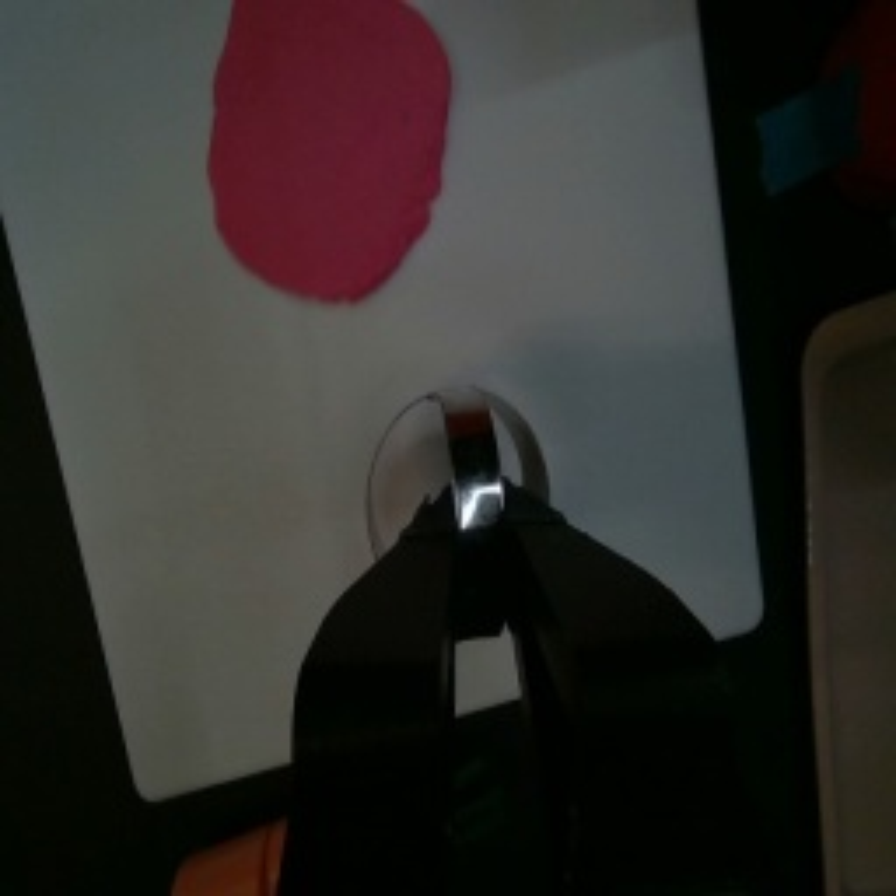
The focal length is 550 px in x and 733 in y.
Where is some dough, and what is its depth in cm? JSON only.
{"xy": [334, 141], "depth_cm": 20.8}
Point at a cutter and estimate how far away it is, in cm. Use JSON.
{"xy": [467, 470], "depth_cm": 11.0}
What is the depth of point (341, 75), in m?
0.206
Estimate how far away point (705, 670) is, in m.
0.072
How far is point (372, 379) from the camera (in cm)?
22.0
